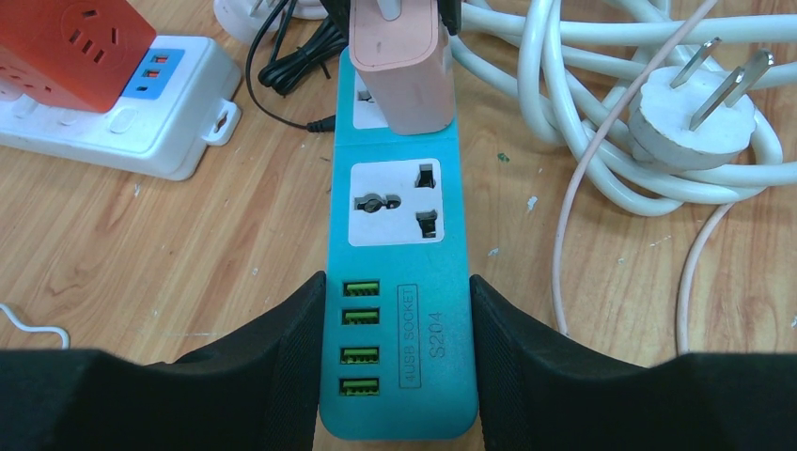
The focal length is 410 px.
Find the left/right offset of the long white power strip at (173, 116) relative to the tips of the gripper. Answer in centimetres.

left: 12.0 centimetres

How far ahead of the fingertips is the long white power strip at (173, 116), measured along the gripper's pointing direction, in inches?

3.6 inches

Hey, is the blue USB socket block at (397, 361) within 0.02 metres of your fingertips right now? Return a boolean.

false

